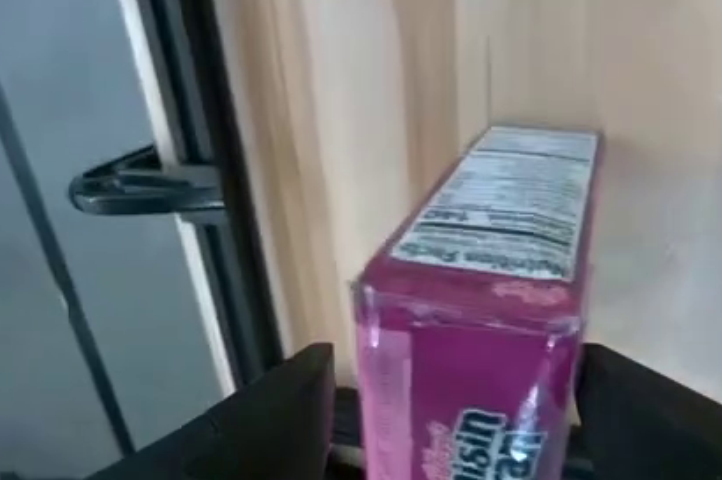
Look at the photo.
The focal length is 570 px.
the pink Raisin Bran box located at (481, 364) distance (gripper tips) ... 2.0 cm
